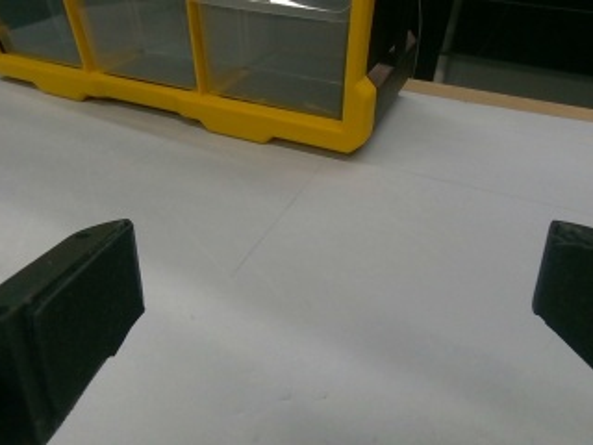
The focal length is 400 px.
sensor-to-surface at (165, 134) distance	32.0 cm
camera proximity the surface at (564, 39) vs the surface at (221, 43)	the surface at (221, 43)
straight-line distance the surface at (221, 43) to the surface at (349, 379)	24.0 cm
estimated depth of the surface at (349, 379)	15.9 cm
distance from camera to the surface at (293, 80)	27.9 cm
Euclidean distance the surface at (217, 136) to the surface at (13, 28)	23.2 cm
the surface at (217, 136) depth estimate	31.7 cm
